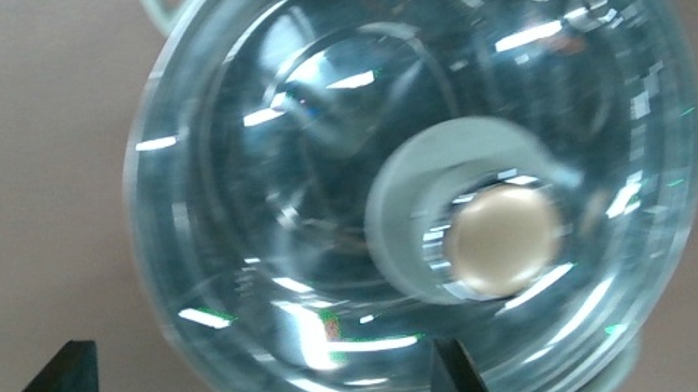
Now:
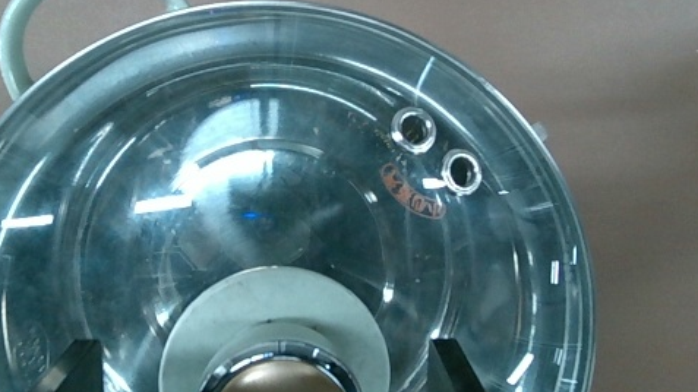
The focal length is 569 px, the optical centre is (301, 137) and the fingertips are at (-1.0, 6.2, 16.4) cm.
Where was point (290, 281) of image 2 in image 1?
[467, 127]
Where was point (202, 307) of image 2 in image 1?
[400, 168]
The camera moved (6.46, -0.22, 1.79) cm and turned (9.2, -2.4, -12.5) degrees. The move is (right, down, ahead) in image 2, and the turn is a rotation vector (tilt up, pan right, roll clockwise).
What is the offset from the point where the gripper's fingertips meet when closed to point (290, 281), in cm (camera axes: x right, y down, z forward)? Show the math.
In image 1: (467, 127)
Lens distortion: small
Corrected for the turn = (467, 127) rotated by (-9.2, 2.4, 12.5) degrees = (484, 259)
Disparity in x = 484 - 290 = 194 px
Pixels from centre = 484 - 301 = 183 px
Depth = (focal length × move right - pixels from centre × move ahead) / disparity = (569 × 6.46 - 183 × 1.79) / 194 = (3675.74 - 327.57) / 194 = 3348.17 / 194 = 17.3 cm
Right of the camera = (x - centre x) × depth / focal length = (290 - 301) × 17.3 / 569 = -0.3 cm
Down from the camera = (y - centre y) × depth / focal length = (281 - 137) × 17.3 / 569 = 4.4 cm
From the fingertips = (right, down, depth) - fingertips = (-0.3, 4.4, 17.3) - (-1.0, 6.2, 16.4) = (0.7, -1.8, 0.9) cm
Between the fingers? maybe
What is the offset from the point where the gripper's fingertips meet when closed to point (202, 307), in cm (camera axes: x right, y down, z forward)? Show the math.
In image 1: (400, 168)
Lens distortion: small
Corrected for the turn = (400, 168) rotated by (-9.2, 2.4, 12.5) degrees = (408, 285)
Disparity in x = 408 - 202 = 206 px
Pixels from centre = 408 - 301 = 107 px
Depth = (focal length × move right - pixels from centre × move ahead) / disparity = (569 × 6.46 - 107 × 1.79) / 206 = (3675.74 - 191.53) / 206 = 3484.21 / 206 = 16.9 cm
Right of the camera = (x - centre x) × depth / focal length = (202 - 301) × 16.9 / 569 = -2.9 cm
Down from the camera = (y - centre y) × depth / focal length = (307 - 137) × 16.9 / 569 = 5.0 cm
From the fingertips = (right, down, depth) - fingertips = (-2.9, 5.0, 16.9) - (-1.0, 6.2, 16.4) = (-1.9, -1.2, 0.5) cm
Between the fingers? maybe
